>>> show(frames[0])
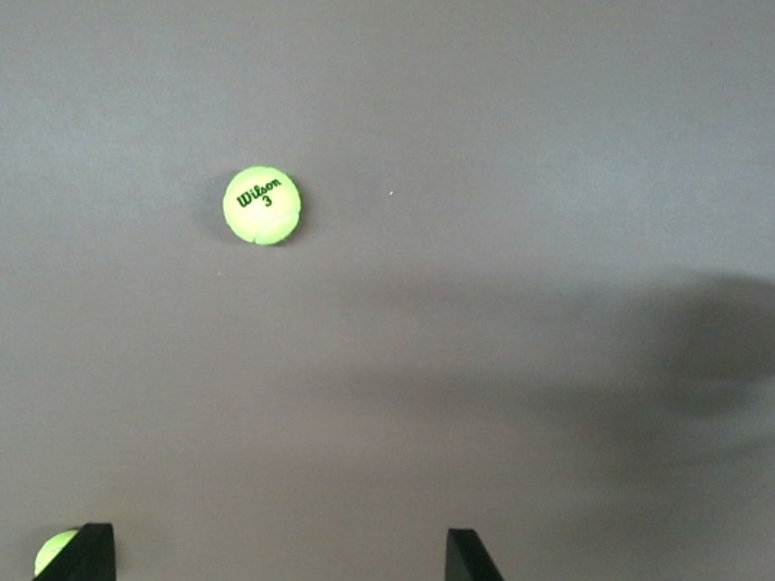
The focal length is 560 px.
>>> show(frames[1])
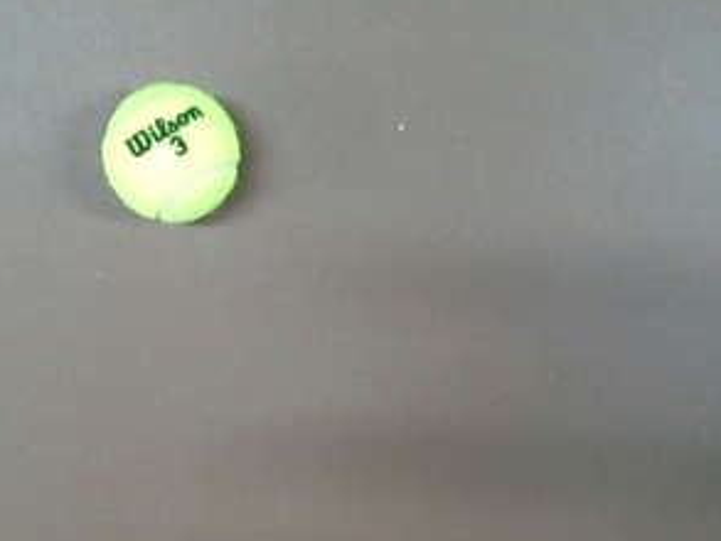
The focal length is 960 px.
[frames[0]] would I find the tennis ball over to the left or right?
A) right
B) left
B) left
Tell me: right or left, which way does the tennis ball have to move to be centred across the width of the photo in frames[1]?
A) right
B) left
A) right
